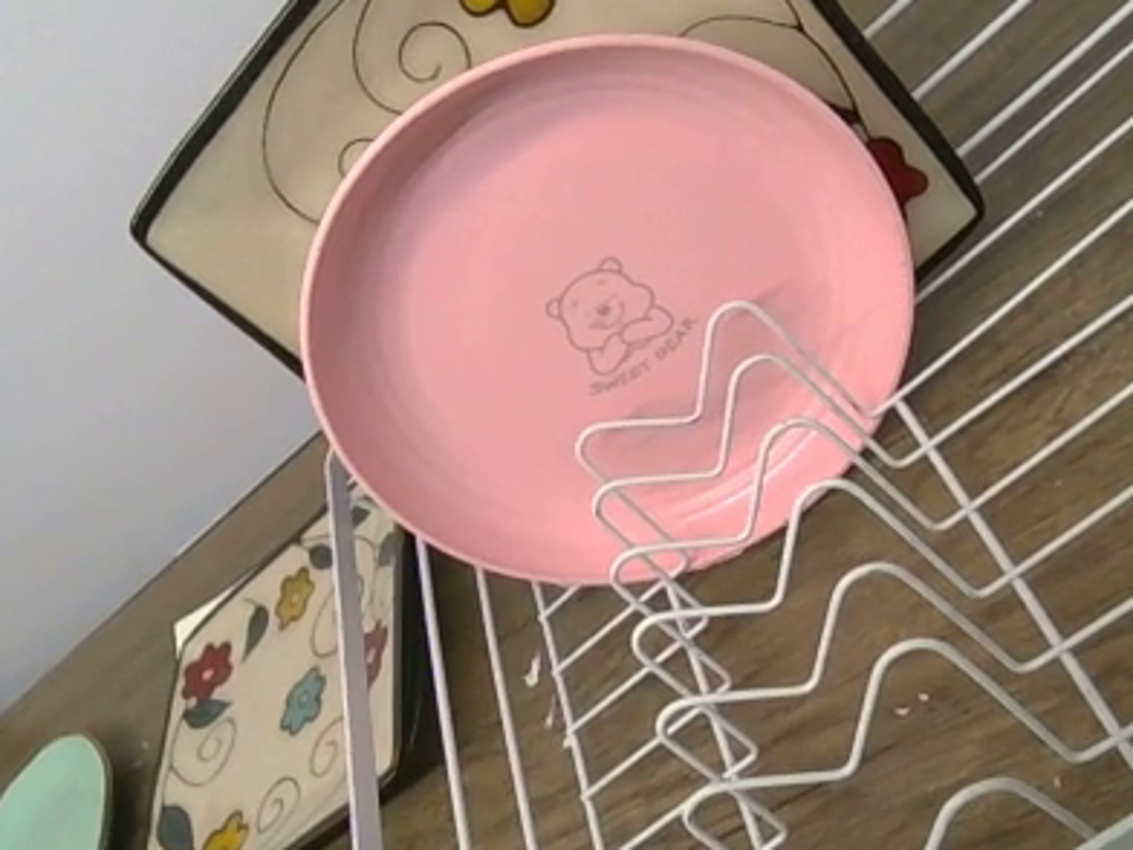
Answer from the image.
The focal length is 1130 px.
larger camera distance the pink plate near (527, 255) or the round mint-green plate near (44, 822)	The round mint-green plate
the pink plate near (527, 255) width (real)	19.6 cm
